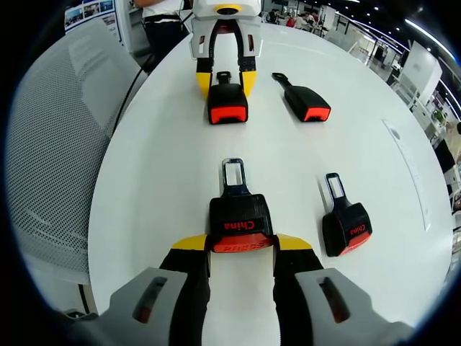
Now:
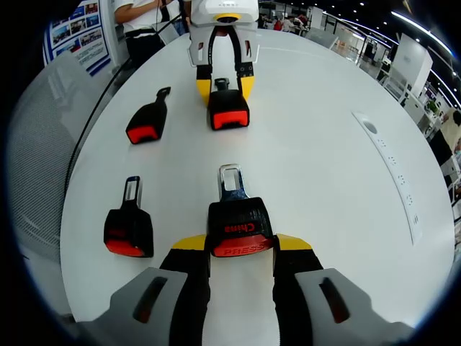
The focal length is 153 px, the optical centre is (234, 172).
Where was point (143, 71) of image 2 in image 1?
[180, 52]
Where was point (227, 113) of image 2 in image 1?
moved
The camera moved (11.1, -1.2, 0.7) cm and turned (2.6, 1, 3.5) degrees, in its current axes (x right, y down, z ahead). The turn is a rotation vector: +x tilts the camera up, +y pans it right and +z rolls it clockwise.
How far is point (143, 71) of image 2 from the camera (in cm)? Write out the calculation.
In image 1: (180, 52)
Lens distortion: too large to triangulate
Depth ≈ 38.2 cm
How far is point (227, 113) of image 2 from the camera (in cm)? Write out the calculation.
In image 1: it moved, so can't triangulate
Depth ≈ 18.0 cm
